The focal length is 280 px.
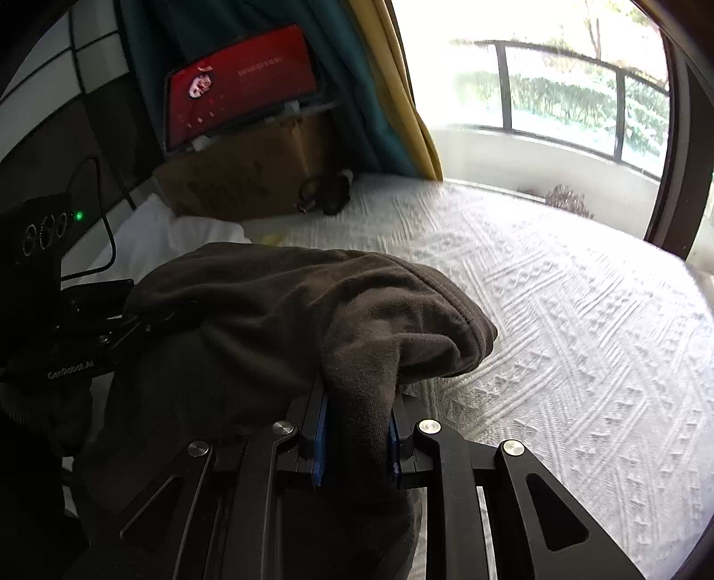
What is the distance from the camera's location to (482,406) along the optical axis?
0.455 ft

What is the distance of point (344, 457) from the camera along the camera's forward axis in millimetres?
79

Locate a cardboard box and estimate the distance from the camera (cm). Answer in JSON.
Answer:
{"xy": [249, 174], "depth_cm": 32.0}

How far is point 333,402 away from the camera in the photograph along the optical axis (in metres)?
0.09

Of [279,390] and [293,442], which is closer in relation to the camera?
[293,442]

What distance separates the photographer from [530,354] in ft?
0.50

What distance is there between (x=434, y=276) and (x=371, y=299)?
0.03 metres

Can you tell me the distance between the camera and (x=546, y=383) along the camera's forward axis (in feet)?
0.44

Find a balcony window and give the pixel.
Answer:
[558, 89]

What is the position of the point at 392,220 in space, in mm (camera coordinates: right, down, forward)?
(42, -94, 288)

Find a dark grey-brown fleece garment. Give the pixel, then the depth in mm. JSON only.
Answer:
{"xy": [289, 312], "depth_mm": 122}

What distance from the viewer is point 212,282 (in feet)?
0.48

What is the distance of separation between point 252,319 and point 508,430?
14.9cm

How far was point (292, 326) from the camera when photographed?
0.396 ft

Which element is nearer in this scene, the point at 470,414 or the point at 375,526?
the point at 375,526

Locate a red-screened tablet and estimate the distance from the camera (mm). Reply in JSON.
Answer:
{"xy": [241, 97], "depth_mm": 275}

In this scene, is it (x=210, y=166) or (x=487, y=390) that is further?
(x=210, y=166)

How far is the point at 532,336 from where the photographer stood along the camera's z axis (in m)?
0.16

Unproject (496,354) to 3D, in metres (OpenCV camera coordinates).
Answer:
(0.092, 0.031, 0.158)

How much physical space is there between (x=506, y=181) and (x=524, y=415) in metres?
1.71

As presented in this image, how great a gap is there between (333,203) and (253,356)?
0.857 ft
